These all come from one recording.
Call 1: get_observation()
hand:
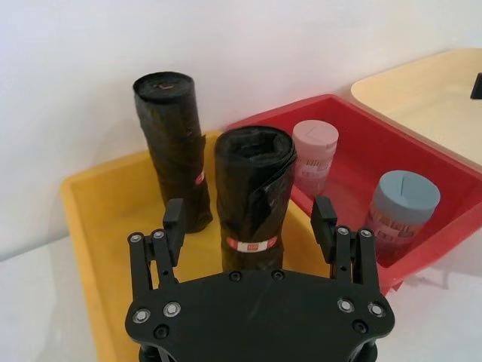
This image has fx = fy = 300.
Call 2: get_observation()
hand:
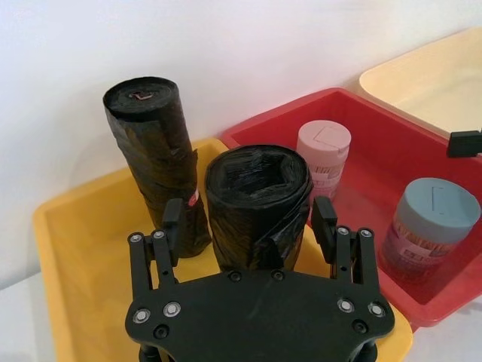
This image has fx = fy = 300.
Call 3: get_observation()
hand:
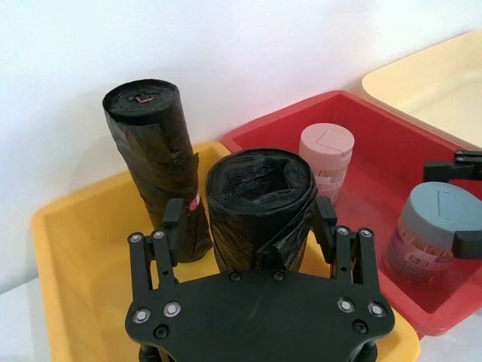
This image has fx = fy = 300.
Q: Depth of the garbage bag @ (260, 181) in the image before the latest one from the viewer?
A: approx. 13.8 cm
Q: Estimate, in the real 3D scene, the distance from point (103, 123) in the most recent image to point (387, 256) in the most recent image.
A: approx. 26.8 cm
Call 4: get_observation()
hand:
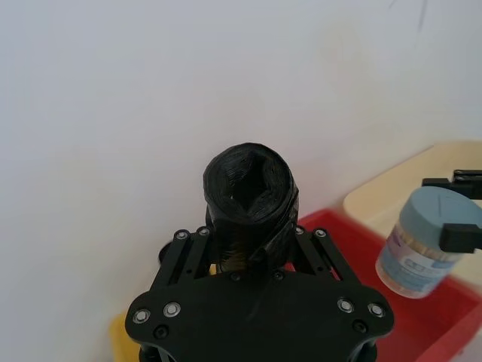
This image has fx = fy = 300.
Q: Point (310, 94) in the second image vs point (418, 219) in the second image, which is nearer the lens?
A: point (418, 219) in the second image
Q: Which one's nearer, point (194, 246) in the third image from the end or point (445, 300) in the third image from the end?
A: point (445, 300) in the third image from the end
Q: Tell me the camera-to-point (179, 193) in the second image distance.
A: approx. 22.1 cm
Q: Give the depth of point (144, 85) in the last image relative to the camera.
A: approx. 29.0 cm
